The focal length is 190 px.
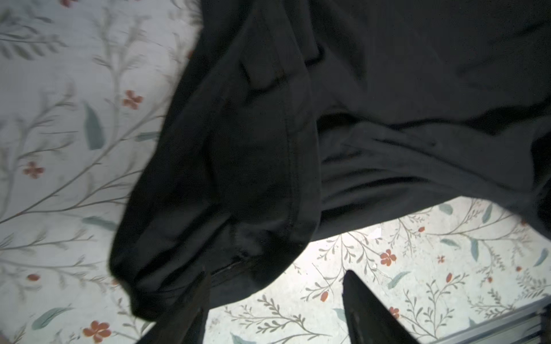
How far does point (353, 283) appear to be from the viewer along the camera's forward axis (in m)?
0.082

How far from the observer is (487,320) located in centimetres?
24.0

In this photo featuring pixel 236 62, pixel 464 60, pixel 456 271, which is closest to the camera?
pixel 236 62

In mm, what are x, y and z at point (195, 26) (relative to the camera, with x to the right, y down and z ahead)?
(-64, -110, 155)

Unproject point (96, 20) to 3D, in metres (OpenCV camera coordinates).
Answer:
(-0.134, -0.106, 0.144)

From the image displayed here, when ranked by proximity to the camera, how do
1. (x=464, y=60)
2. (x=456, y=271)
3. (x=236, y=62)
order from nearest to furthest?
(x=236, y=62) < (x=464, y=60) < (x=456, y=271)

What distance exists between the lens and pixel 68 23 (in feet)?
0.464

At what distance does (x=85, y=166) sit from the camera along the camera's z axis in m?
0.152

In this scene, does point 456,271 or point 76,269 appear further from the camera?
point 456,271

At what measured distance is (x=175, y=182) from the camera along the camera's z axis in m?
0.152

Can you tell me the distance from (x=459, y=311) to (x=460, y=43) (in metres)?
0.280

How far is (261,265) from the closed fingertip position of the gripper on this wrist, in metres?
0.060

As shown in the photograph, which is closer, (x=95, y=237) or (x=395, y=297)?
(x=95, y=237)

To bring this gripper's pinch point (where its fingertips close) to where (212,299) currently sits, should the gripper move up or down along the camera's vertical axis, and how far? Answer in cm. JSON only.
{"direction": "down", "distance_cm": 3.9}

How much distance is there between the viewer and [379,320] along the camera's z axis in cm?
6.4

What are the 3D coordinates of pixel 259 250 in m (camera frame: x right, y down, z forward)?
(-0.013, 0.061, 0.160)

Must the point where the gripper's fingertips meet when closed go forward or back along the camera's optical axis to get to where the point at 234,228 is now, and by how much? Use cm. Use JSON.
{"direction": "forward", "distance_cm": 6.8}

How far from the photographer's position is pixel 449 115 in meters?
0.191

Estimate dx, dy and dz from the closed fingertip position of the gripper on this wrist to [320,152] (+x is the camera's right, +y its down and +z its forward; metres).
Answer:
(0.037, -0.065, 0.060)

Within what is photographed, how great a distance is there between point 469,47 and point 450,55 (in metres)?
0.025

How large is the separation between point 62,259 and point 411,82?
32.9 centimetres

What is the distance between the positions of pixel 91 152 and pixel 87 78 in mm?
52

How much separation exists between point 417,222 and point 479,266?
106mm

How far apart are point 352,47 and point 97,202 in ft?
0.777

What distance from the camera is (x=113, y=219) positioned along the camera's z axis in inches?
6.24

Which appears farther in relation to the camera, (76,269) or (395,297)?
(395,297)

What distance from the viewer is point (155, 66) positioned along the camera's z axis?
154 mm
